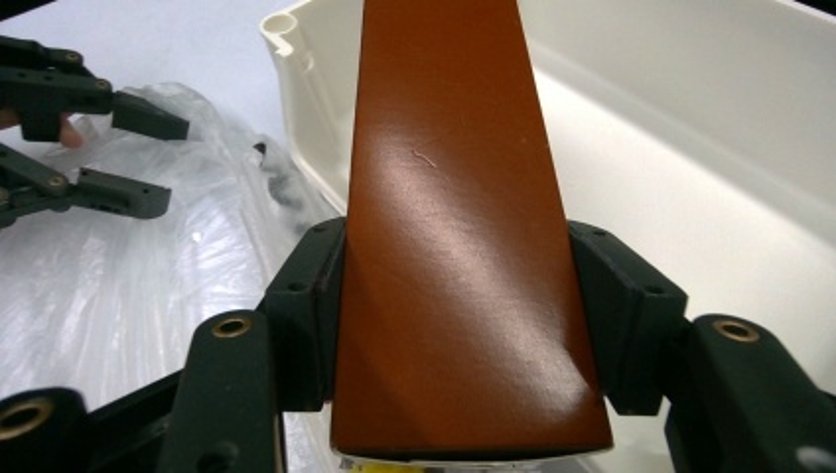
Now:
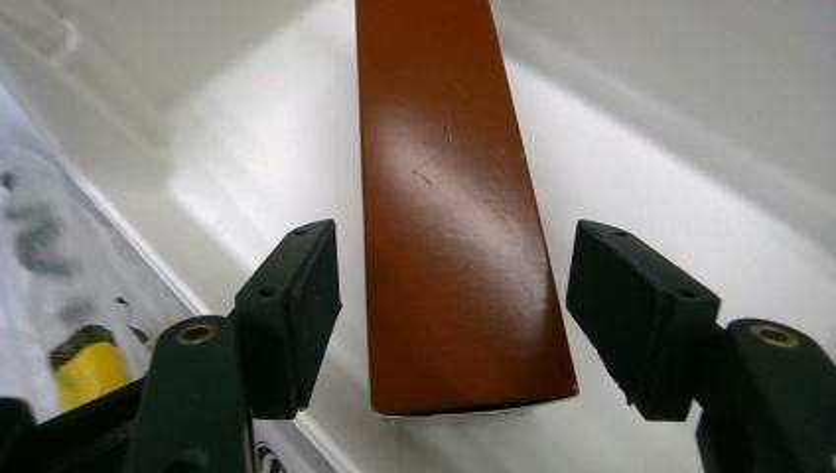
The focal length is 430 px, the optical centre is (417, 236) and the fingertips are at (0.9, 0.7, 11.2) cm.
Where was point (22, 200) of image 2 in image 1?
[270, 160]
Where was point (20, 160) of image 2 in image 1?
[268, 136]
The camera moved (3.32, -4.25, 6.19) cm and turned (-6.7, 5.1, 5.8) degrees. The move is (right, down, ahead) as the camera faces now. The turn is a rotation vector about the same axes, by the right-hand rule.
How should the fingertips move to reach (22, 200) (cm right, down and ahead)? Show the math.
Same point in image 1: (270, 160)
Lens distortion: small
Without the rotation = (270, 160) rotated by (6.7, -5.1, -5.8) degrees = (211, 121)
Parallax in x = 211 - 22 = 189 px
Pixels from centre = 211 - 417 = -206 px
Depth = (focal length * move right - pixels from centre * move ahead) / parallax = (430 * 3.32 - (-206) * 6.19) / 189 = (1427.6 - (-1275.14)) / 189 = 2702.74 / 189 = 14.3 cm
Right of the camera ≈ -13.3 cm
Down from the camera ≈ -1.2 cm
From the fingertips = (right, down, depth) - fingertips = (-13.3, -1.2, 14.3) - (0.9, 0.7, 11.2) = (-14.2, -1.9, 3.1) cm
Between the fingers? no
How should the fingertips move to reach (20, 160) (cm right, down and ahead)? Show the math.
Same point in image 1: (268, 136)
Lens distortion: small
Without the rotation = (268, 136) rotated by (6.7, -5.1, -5.8) degrees = (205, 95)
Parallax in x = 205 - 20 = 185 px
Pixels from centre = 205 - 417 = -212 px
Depth = (focal length * move right - pixels from centre * move ahead) / parallax = (430 * 3.32 - (-212) * 6.19) / 185 = (1427.6 - (-1312.28)) / 185 = 2739.88 / 185 = 14.8 cm
Right of the camera = (x - centre x) * depth / focal length = (20 - 417) * 14.8 / 430 = -13.7 cm
Down from the camera = (y - centre y) * depth / focal length = (160 - 236) * 14.8 / 430 = -2.6 cm
From the fingertips = (right, down, depth) - fingertips = (-13.7, -2.6, 14.8) - (0.9, 0.7, 11.2) = (-14.6, -3.3, 3.6) cm
Between the fingers? no
